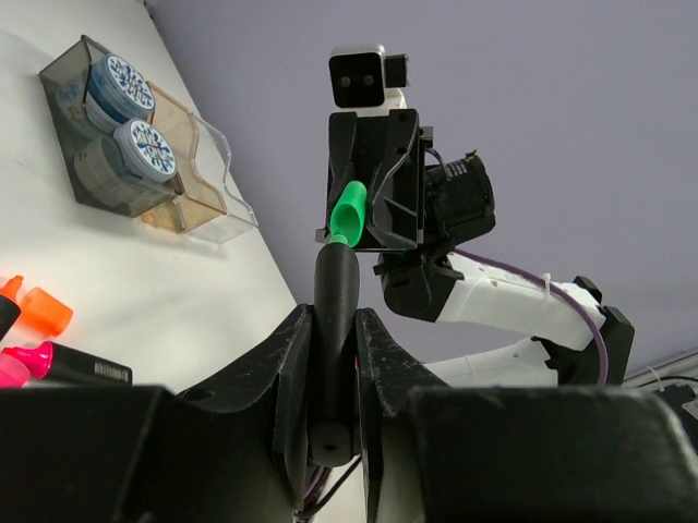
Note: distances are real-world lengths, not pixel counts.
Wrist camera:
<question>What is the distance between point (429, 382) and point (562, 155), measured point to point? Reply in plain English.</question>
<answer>Point (562, 155) lies at a distance from point (429, 382) of about 756 mm.</answer>
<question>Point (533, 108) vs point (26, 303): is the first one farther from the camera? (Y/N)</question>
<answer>Y</answer>
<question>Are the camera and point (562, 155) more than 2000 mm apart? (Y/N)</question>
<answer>N</answer>
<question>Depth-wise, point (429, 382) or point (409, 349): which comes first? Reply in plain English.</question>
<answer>Checking point (429, 382) against point (409, 349), the one with less depth is point (429, 382).</answer>
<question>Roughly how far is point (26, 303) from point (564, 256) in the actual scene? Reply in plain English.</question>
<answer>The distance from point (26, 303) to point (564, 256) is 749 mm.</answer>
